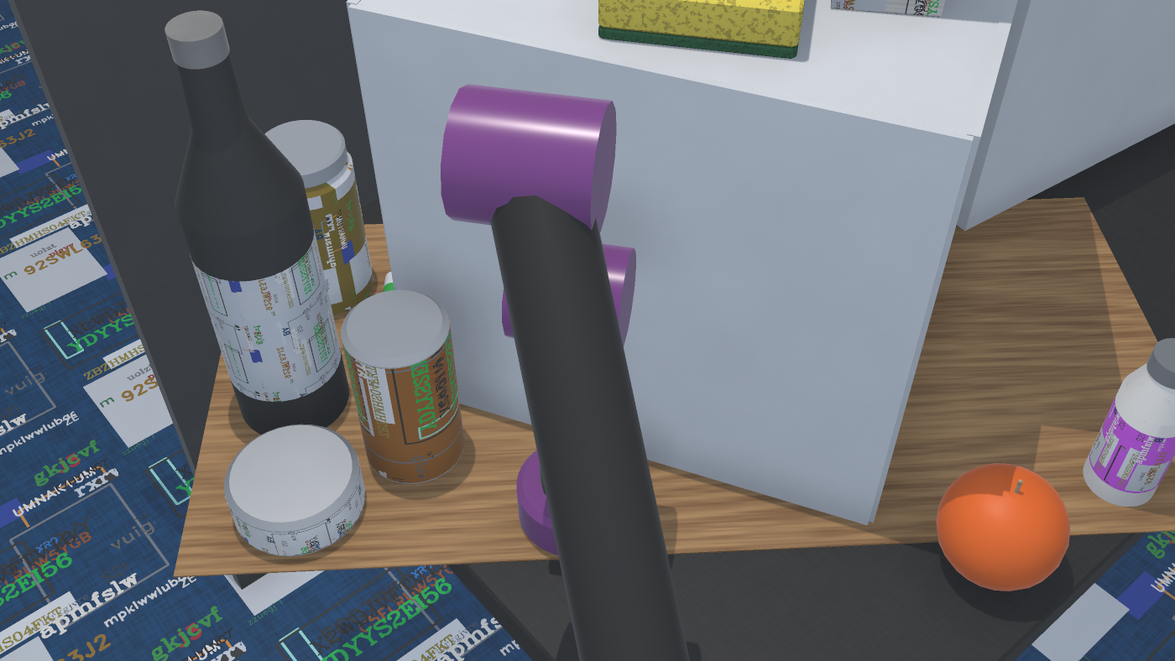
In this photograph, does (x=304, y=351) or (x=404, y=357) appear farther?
(x=304, y=351)

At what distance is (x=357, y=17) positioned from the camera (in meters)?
0.653

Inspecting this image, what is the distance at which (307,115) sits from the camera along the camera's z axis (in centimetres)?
120.6

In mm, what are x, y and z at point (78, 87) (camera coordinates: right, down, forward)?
(-426, -203, 1029)

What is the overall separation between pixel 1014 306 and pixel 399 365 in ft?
1.565

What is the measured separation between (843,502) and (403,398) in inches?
11.25

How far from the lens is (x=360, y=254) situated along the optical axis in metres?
0.899

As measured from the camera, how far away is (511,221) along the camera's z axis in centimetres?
48.8

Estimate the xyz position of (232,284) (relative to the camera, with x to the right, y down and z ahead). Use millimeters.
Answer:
(-213, -27, 736)

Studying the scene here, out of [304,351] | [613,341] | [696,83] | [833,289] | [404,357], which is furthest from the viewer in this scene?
[304,351]

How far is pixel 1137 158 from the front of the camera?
3.444 feet

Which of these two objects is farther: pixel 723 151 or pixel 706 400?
pixel 706 400

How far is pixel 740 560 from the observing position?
2.537ft

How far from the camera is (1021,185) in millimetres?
988

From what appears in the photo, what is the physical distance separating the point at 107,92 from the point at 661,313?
0.590 meters

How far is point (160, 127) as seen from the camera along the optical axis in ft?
3.622

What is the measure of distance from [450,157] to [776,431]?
0.349 meters

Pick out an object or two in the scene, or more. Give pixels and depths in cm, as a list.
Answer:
- bottle (253, 245): 71.5 cm
